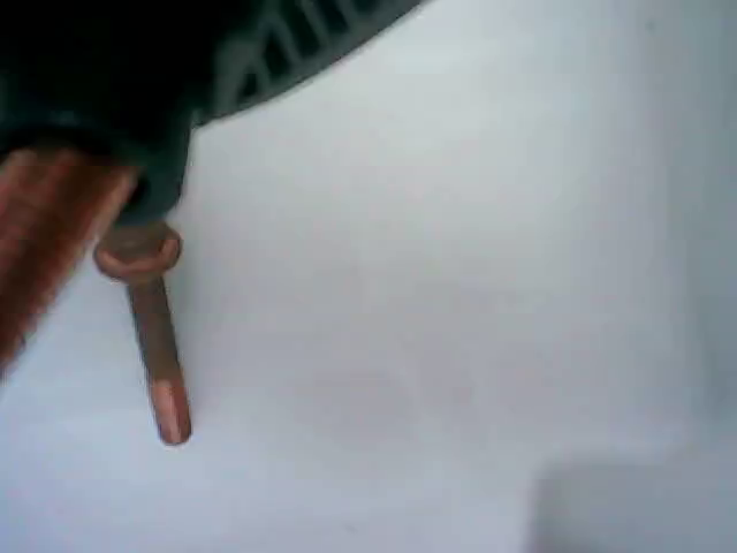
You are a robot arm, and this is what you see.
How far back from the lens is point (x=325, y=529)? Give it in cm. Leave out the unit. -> 22.1
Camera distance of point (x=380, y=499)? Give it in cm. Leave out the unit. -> 22.7
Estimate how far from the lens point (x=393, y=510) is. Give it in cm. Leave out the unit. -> 22.6
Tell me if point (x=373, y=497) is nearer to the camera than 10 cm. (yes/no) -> No.
